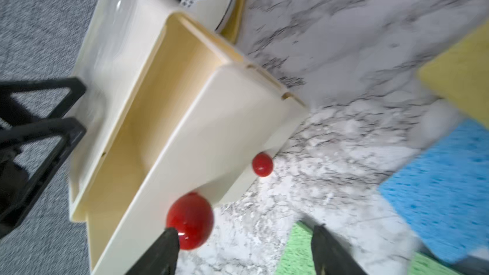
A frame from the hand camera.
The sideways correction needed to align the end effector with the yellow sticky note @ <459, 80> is 20.0cm to the right.
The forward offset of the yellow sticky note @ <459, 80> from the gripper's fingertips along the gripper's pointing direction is 12.2cm.
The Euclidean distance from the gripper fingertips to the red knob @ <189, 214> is 4.1cm.
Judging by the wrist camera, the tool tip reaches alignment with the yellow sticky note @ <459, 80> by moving up.
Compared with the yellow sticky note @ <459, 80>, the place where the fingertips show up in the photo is lower.
